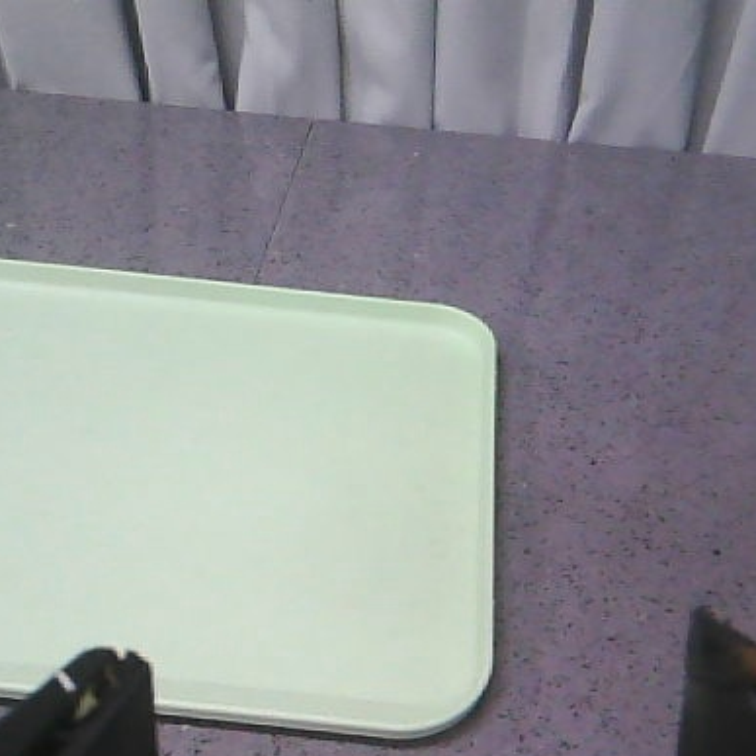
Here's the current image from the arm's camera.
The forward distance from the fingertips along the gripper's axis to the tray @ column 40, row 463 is 29.6 centimeters.
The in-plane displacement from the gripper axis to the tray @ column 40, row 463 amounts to 16.0 centimeters to the left and 8.6 centimeters down.
